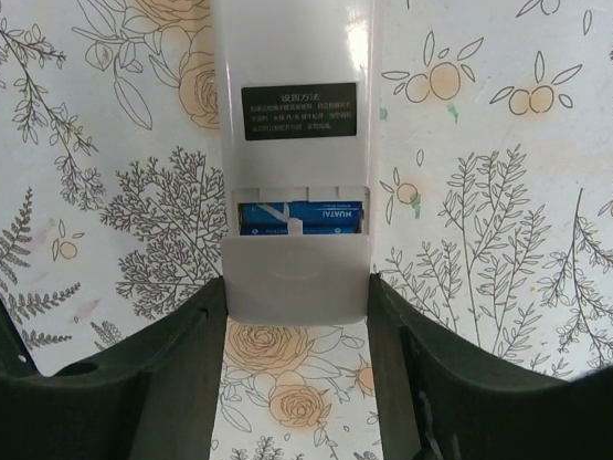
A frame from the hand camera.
Prompt: Quick check: how far is the remote control at (294, 62) from the spot at pixel (543, 249), in millimetres? A rough figure will do.
Response: 127

Prompt: Quick check: how far is the spot at pixel (588, 144) from the spot at pixel (351, 394), in millimetres? A rough figure will do.
Response: 145

Prompt: Quick check: how far is the spot at pixel (65, 311) from the spot at pixel (129, 157), in millimetres? A rough figure will do.
Response: 78

